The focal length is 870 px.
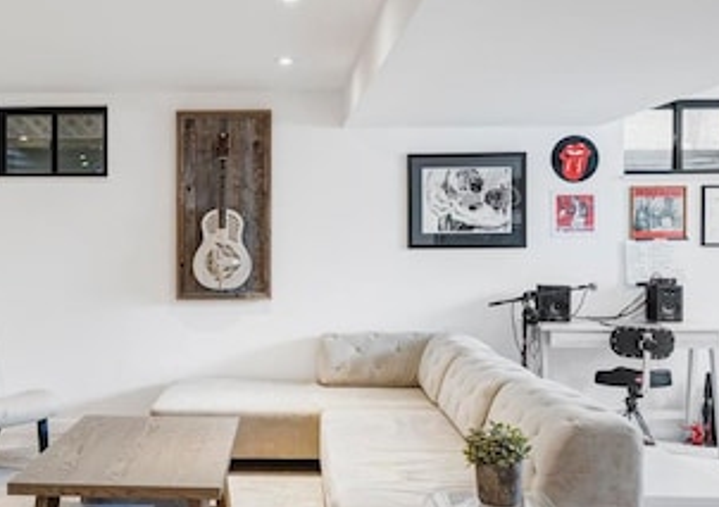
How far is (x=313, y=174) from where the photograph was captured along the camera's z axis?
5.80 metres

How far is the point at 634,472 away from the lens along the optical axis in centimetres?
296

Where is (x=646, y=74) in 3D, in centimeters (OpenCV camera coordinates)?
(128, -81, 429)

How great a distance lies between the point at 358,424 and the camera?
4.20 m

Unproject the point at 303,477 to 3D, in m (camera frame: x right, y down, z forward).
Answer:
(-0.32, 1.23, 4.76)

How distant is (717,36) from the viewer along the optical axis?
3.60 m

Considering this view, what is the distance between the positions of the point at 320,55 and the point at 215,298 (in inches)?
70.5

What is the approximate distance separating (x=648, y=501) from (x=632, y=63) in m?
1.93

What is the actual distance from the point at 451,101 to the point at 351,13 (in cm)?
106

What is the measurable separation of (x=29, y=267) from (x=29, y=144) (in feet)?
2.75

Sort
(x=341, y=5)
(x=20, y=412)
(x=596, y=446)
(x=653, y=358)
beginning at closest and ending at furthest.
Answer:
1. (x=596, y=446)
2. (x=341, y=5)
3. (x=20, y=412)
4. (x=653, y=358)

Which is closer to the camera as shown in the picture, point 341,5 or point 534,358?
point 341,5

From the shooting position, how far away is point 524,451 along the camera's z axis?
279 cm

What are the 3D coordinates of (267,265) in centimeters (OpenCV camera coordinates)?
(-62, 8, 572)

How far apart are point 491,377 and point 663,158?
9.58 ft

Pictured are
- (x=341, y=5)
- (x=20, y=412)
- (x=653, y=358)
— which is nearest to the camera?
(x=341, y=5)

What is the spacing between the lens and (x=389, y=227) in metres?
5.86

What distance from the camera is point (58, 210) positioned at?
561 cm

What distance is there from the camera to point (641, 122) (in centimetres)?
623

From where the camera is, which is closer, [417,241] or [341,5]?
[341,5]

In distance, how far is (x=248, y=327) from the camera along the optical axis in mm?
5746

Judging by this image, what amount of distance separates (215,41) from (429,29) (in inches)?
59.6

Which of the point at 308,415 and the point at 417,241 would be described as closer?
the point at 308,415
